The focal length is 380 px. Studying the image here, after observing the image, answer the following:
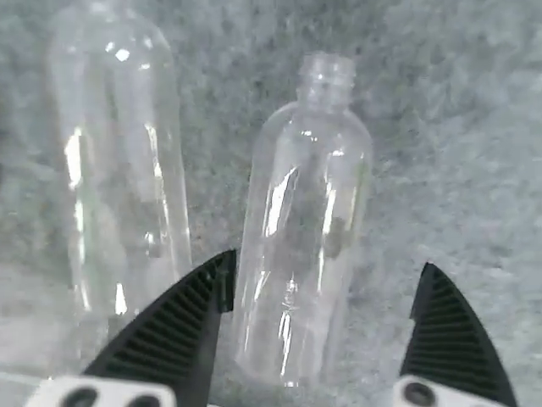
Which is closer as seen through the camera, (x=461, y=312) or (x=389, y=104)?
(x=461, y=312)

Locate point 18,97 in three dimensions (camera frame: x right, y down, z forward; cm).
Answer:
(-10.3, -4.2, 15.1)

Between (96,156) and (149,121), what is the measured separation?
1.05 inches

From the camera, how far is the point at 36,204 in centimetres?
16.1

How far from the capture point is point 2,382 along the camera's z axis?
0.184 meters

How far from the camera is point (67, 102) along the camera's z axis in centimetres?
15.1

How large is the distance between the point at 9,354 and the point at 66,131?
112 millimetres

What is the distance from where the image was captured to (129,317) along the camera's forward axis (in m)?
0.173

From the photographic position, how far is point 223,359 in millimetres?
179

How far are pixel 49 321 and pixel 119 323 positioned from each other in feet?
0.106

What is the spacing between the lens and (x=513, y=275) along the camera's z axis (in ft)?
0.549

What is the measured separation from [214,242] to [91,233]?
0.052 meters

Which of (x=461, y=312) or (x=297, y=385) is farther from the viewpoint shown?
(x=297, y=385)

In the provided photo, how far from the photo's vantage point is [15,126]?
15.3 cm

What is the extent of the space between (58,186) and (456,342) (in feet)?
0.509

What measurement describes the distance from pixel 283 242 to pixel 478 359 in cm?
9.0

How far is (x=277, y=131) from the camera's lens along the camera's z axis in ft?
0.502

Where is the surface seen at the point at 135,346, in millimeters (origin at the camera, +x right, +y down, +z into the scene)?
(-33, 33, 88)

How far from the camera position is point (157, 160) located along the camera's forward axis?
6.14 inches

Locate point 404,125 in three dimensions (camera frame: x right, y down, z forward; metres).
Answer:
(0.050, -0.031, 0.152)

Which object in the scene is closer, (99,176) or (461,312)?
(461,312)
